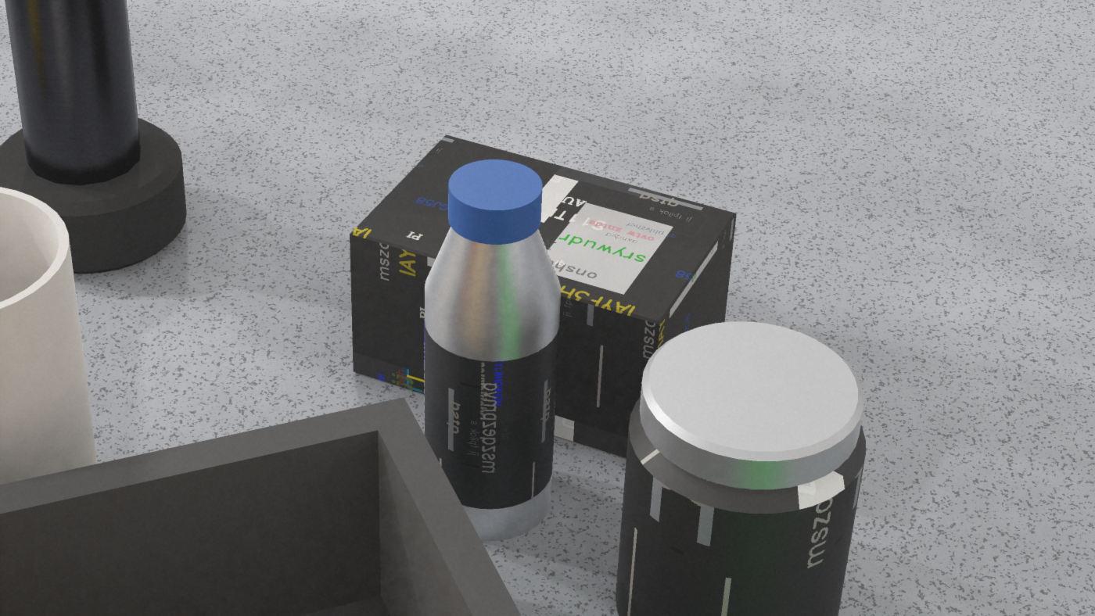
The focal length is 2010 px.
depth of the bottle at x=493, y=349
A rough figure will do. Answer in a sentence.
The camera is 650 mm from the bottle at x=493, y=349.

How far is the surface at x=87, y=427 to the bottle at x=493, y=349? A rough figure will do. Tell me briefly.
Straight line: 142 mm.

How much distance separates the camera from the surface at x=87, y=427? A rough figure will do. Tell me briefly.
Roughly 674 mm.

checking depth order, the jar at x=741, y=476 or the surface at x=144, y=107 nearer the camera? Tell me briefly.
Going with the jar at x=741, y=476.

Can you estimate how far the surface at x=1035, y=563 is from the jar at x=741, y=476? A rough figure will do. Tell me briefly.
approx 161 mm

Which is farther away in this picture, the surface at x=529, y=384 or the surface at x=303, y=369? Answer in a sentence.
It's the surface at x=303, y=369.

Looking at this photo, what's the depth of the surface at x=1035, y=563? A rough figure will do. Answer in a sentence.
I'd estimate 701 mm.

